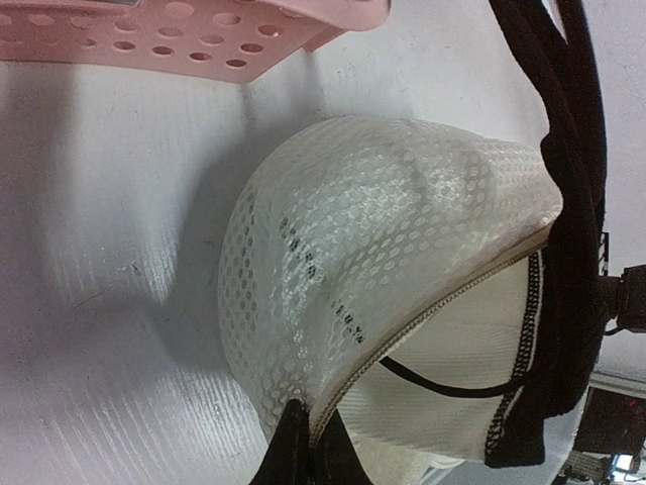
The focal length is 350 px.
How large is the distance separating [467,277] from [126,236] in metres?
0.12

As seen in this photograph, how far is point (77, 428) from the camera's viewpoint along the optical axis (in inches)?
4.19

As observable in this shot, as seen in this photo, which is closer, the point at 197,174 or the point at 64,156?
the point at 64,156

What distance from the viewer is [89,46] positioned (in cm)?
9.2

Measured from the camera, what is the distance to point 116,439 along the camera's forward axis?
0.12 metres

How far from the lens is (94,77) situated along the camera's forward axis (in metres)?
0.11

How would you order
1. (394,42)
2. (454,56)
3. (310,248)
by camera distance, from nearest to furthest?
(310,248), (394,42), (454,56)

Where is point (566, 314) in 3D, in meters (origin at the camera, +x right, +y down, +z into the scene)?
(0.055, 0.017, 0.061)

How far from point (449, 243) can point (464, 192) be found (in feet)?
0.05

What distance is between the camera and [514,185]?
8.4cm

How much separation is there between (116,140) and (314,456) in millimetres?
128

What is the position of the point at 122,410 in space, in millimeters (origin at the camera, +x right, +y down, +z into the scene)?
(-82, 74, 118)

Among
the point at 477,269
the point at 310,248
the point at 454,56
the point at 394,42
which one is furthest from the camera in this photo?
the point at 454,56

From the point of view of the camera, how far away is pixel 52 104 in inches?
3.99

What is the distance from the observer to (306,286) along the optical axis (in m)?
0.09

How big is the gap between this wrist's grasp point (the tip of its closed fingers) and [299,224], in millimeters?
56

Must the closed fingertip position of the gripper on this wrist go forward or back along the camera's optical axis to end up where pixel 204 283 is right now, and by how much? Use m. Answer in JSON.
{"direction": "forward", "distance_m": 0.046}

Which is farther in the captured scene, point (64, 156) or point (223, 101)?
point (223, 101)

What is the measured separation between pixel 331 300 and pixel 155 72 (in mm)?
117

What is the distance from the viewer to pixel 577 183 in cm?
5.5

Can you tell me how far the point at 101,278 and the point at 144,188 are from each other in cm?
4.0

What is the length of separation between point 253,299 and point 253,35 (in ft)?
0.28

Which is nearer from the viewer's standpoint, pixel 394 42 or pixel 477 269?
pixel 477 269

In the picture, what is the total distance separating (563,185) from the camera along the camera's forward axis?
0.191 feet

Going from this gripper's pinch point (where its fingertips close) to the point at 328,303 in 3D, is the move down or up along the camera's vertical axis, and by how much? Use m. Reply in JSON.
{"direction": "up", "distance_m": 0.036}

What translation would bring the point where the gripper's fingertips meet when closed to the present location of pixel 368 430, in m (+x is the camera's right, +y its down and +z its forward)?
(0.028, 0.043, 0.059)

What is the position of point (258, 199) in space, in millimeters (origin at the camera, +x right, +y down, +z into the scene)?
(-20, -14, 123)
